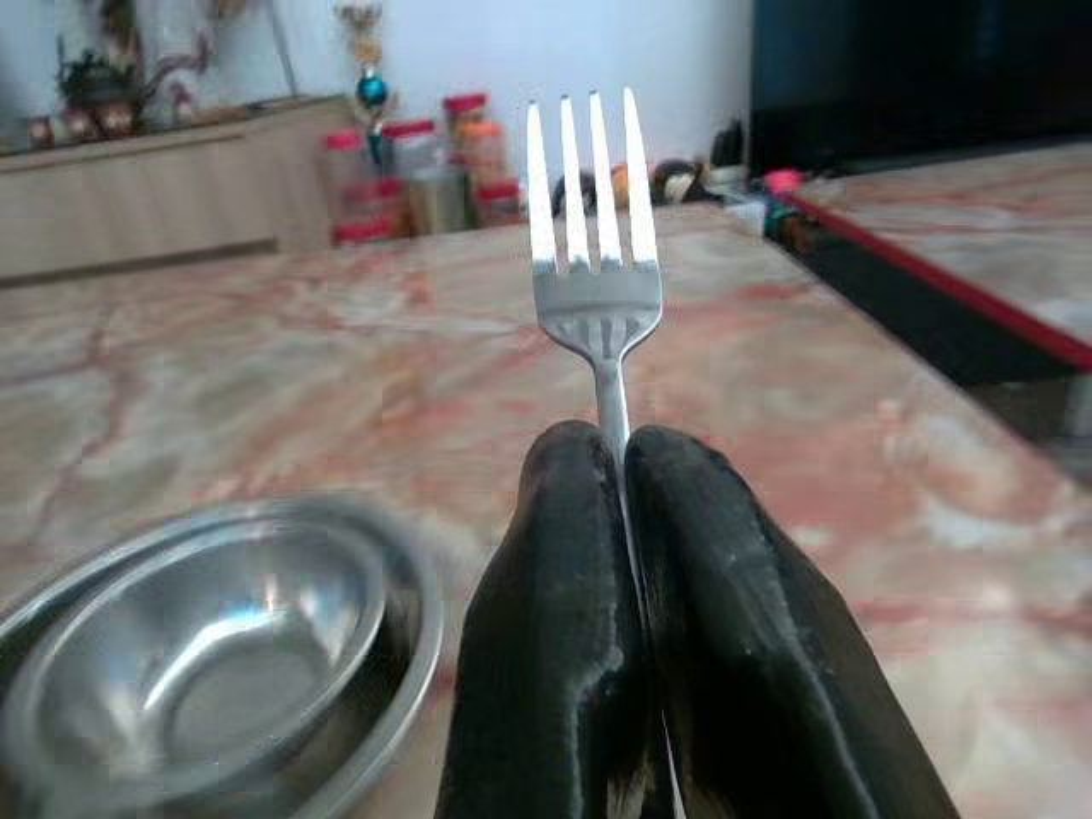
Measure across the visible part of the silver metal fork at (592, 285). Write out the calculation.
Physical size ≈ 2.3 cm
Endpoints: (534, 293), (659, 277)
Size in pixels = sqrt((659 - 534)^2 + (293 - 277)^2) = 126 px
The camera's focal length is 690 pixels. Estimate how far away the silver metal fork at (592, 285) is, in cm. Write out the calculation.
Depth = focal length * physical size / size in pixels = 690 * 2.3 / 126 = 12.6 cm
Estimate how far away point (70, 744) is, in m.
0.164
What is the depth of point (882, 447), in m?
0.307
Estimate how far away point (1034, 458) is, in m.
0.286
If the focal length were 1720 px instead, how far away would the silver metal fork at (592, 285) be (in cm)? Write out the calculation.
Depth = focal length * physical size / size in pixels = 1720 * 2.3 / 126 = 31.4 cm
